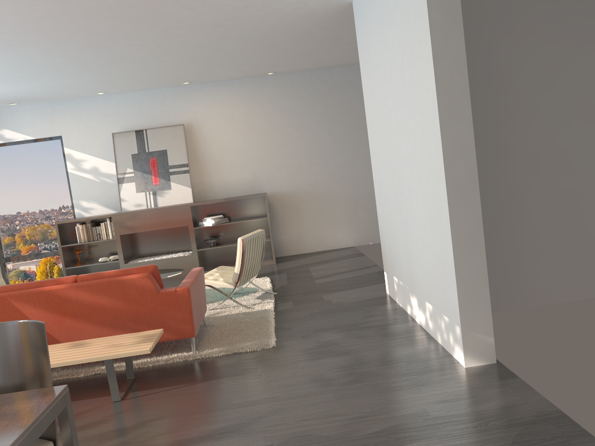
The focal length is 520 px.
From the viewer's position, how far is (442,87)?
10.9ft

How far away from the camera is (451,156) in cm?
336

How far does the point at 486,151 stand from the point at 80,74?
545cm

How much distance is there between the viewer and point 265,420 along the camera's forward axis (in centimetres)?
311

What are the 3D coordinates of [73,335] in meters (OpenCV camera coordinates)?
(-1.85, 0.97, 4.25)

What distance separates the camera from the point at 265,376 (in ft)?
12.4

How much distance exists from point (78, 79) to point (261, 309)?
438cm

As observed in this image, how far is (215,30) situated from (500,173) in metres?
3.46

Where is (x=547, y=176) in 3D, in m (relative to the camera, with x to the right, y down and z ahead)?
(2.17, -0.37, 4.48)

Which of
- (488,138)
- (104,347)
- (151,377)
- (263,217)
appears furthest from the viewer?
(263,217)

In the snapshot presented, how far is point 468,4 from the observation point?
14.2ft

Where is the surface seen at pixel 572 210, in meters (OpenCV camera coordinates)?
(2.41, -0.07, 4.52)

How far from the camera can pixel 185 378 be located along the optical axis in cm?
395

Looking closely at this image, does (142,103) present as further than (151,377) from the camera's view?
Yes

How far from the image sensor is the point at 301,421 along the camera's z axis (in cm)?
303

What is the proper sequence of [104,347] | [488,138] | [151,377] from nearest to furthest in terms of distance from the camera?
[104,347] < [151,377] < [488,138]

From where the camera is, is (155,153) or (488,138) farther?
(155,153)

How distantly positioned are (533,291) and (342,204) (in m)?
4.82

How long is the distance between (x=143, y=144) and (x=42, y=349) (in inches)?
269

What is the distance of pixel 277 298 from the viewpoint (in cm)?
609

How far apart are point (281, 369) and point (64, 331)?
1.84 meters

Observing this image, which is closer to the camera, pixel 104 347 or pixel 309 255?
pixel 104 347

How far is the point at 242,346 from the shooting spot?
14.6 ft
